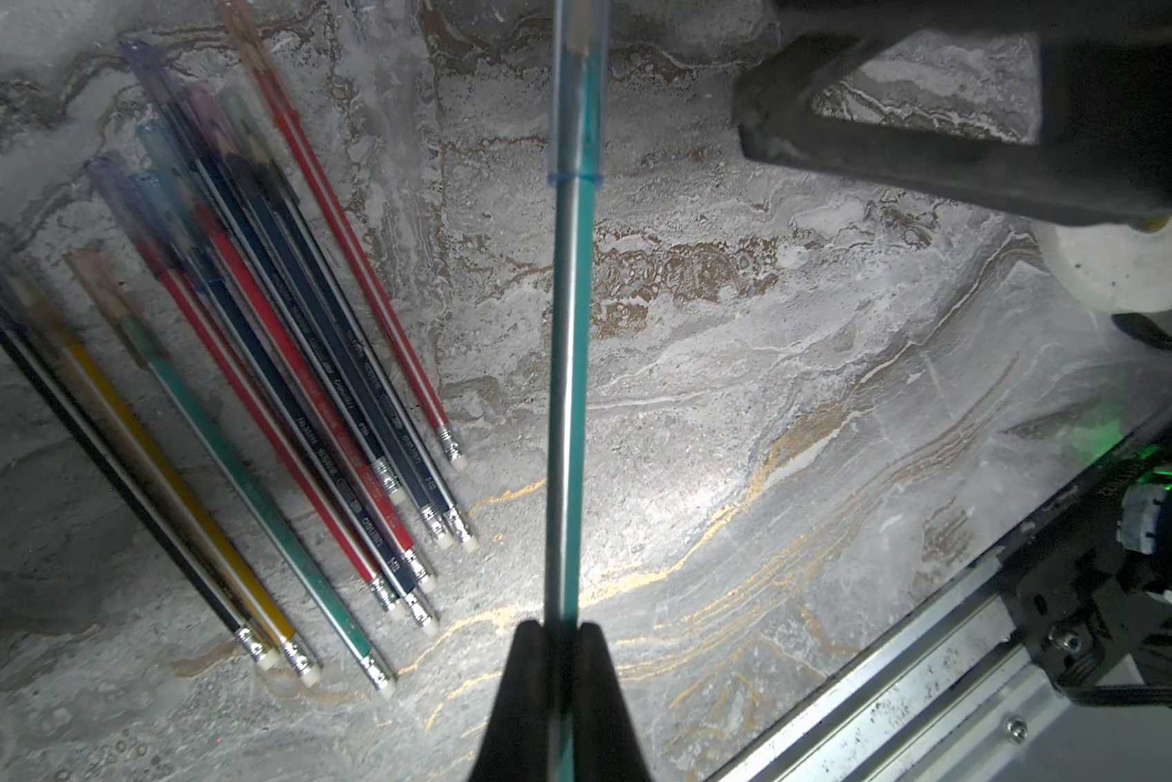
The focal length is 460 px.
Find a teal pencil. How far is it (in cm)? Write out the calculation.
Position in the image: (139, 341)
Endpoints: (76, 251), (390, 695)
Apparent span = √((390 - 76)² + (695 - 251)²) = 544 px
Real span ≈ 20.3 cm
Distance = focal length · real span / apparent span = 460 · 20.3 / 544 = 17.2 cm
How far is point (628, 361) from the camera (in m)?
0.213
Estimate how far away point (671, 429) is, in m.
0.215
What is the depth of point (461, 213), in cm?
20.2
